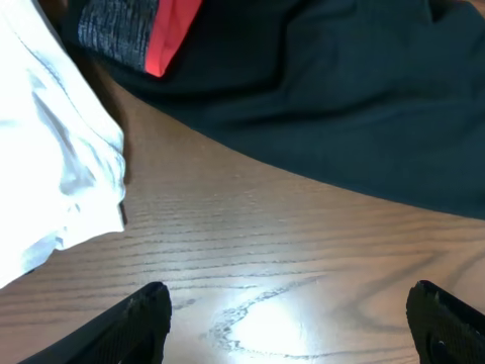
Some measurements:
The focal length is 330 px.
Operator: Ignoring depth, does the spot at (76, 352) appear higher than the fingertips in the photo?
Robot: No.
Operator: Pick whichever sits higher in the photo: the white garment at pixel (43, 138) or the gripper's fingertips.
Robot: The white garment at pixel (43, 138).
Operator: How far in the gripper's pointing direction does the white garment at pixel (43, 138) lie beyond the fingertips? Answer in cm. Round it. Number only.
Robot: 9
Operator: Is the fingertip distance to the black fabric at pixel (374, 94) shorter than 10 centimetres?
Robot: No.
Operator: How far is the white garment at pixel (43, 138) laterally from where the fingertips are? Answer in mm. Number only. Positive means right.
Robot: -127
